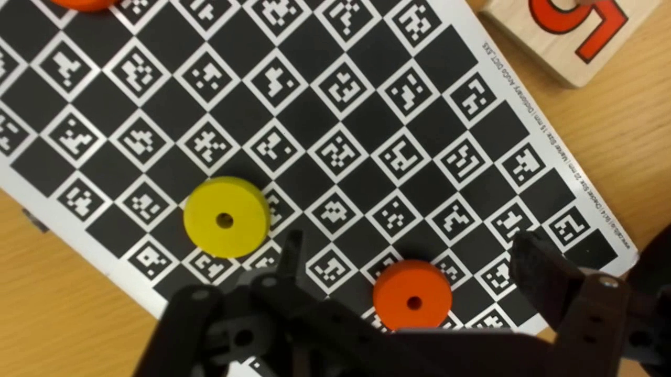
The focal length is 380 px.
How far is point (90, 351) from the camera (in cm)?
22.2
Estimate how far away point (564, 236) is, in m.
0.184
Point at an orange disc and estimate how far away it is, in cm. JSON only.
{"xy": [411, 289], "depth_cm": 17.7}
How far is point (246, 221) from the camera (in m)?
0.165
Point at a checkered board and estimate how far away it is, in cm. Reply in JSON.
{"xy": [350, 101], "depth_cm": 16.3}
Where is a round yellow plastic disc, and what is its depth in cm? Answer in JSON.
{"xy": [227, 211], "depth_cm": 16.4}
